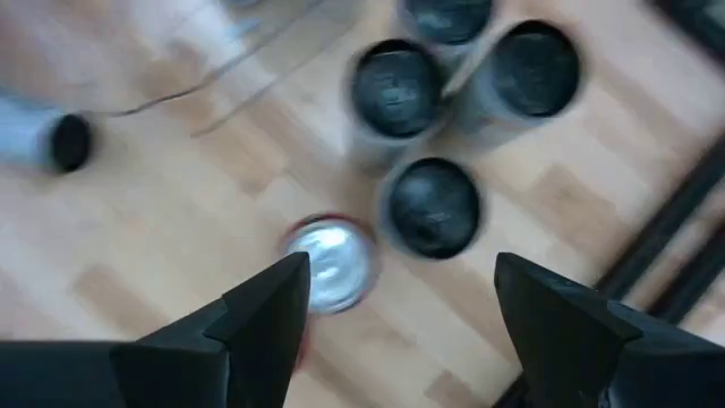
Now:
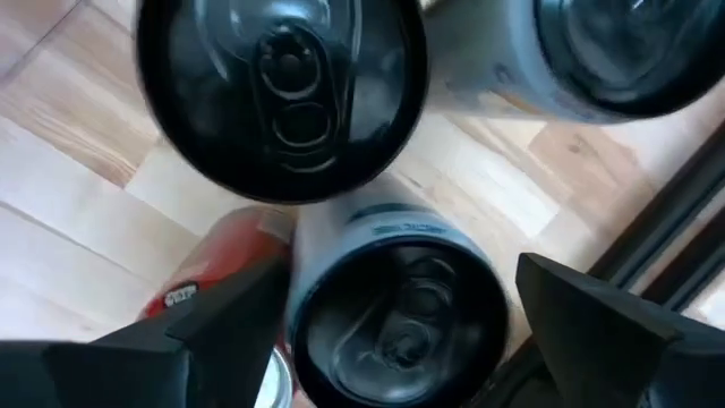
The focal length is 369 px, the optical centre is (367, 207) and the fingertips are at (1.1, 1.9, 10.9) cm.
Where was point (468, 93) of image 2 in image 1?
[475, 133]
